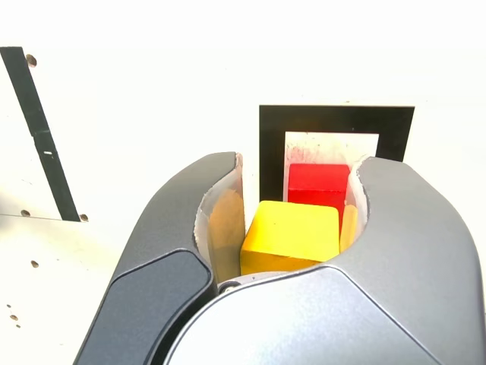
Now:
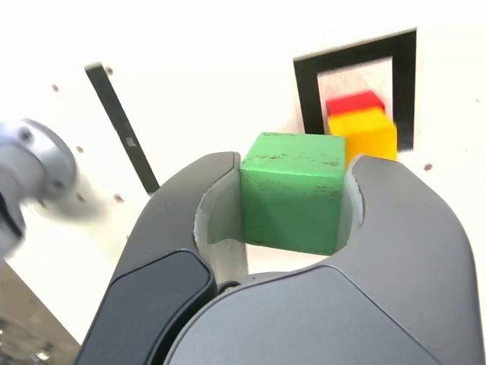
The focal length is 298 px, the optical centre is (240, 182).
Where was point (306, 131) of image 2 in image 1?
[261, 195]
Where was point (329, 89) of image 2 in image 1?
[298, 153]
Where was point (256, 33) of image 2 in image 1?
[219, 64]
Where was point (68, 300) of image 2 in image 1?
out of view
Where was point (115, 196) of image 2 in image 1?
[23, 211]
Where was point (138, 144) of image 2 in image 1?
[59, 161]
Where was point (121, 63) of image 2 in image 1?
[49, 59]
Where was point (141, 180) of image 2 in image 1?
[58, 206]
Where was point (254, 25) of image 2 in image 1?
[219, 54]
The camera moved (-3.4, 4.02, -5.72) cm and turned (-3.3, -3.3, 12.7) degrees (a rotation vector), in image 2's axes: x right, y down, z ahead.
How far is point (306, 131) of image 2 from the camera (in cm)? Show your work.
Match in image 1: (261, 195)
Lens distortion: small
With the camera's turn undone = (261, 195) rotated by (3.3, 3.3, -12.7) degrees = (279, 171)
Disparity in y = 171 - 131 = 40 px
Pixels from centre = 171 - 182 = -11 px
Depth = (focal length * move down - pixels from centre * move ahead) / disparity = (298 * 4.02 - (-11) * (-5.72)) / 40 = (1197.96 - 62.92) / 40 = 1135.04 / 40 = 28.4 cm
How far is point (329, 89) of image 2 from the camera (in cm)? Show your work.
Match in image 1: (298, 153)
Lens distortion: small
With the camera's turn undone = (298, 153) rotated by (3.3, 3.3, -12.7) degrees = (307, 121)
Disparity in y = 121 - 89 = 32 px
Pixels from centre = 121 - 182 = -61 px
Depth = (focal length * move down - pixels from centre * move ahead) / disparity = (298 * 4.02 - (-61) * (-5.72)) / 32 = (1197.96 - 348.92) / 32 = 849.04 / 32 = 26.5 cm
